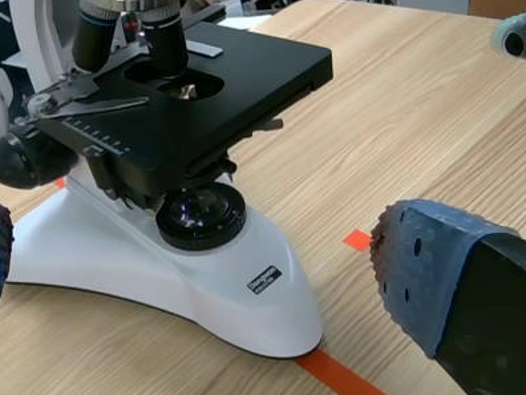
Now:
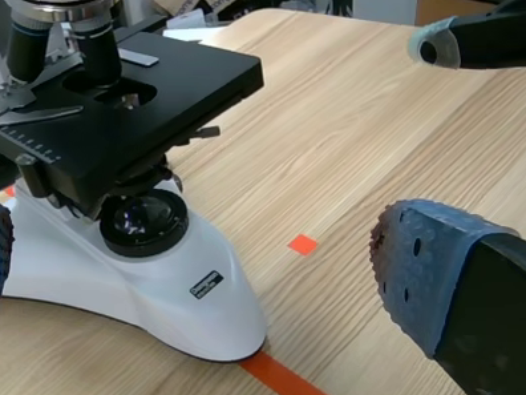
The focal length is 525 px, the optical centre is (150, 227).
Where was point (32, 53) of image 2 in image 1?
[98, 43]
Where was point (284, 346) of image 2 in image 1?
[342, 344]
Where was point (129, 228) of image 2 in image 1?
[186, 220]
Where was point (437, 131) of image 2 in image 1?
[500, 125]
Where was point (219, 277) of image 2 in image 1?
[278, 272]
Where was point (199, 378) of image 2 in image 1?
[254, 374]
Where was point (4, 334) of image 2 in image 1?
[57, 323]
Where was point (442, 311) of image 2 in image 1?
on the gripper
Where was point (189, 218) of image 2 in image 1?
[246, 212]
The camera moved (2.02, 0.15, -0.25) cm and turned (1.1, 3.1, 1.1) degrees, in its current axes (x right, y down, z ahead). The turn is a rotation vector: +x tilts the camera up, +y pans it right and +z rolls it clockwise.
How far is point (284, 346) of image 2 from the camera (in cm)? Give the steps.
Match in image 1: (342, 344)
Lens distortion: small
Corrected for the turn = (342, 344) rotated by (-1.1, -3.1, -1.1) degrees = (313, 349)
Parallax in x = 313 − 284 = 29 px
Pixels from centre = 313 − 150 = 163 px
Depth = (focal length × move right − pixels from centre × move ahead) / parallax = (525 × 2.02 − 163 × (-0.25)) / 29 = (1060.5 − (-40.75)) / 29 = 1101.25 / 29 = 38.0 cm
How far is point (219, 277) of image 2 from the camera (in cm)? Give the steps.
Match in image 1: (278, 272)
Lens distortion: small
Corrected for the turn = (278, 272) rotated by (-1.1, -3.1, -1.1) degrees = (249, 279)
Parallax in x = 249 − 219 = 30 px
Pixels from centre = 249 − 150 = 99 px
Depth = (focal length × move right − pixels from centre × move ahead) / parallax = (525 × 2.02 − 99 × (-0.25)) / 30 = (1060.5 − (-24.75)) / 30 = 1085.25 / 30 = 36.2 cm
